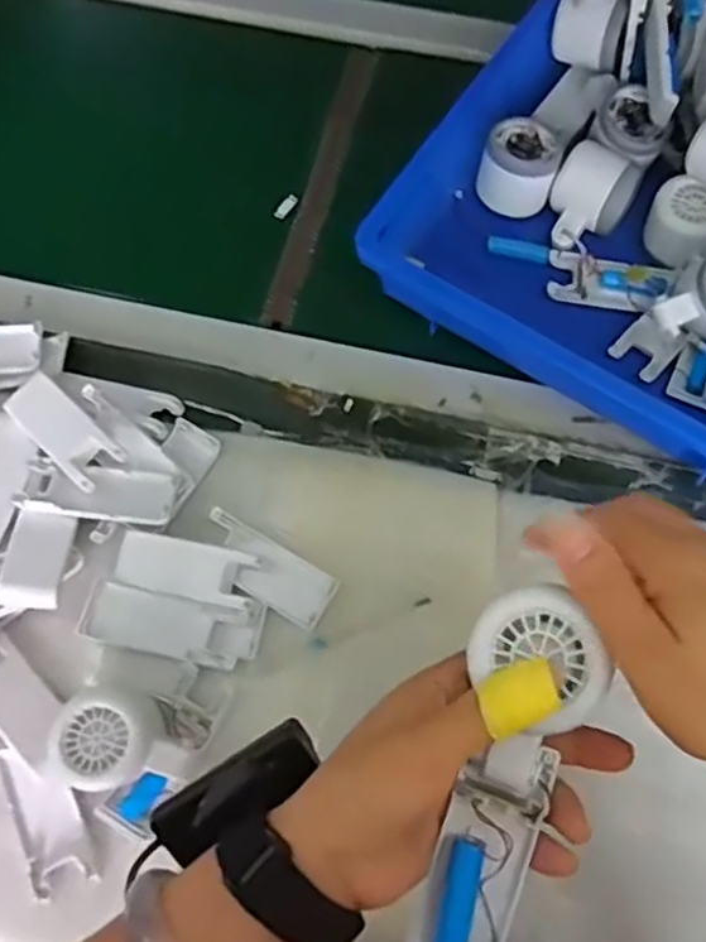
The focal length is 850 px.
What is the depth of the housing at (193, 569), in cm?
57.2
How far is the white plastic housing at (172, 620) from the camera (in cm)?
56.1
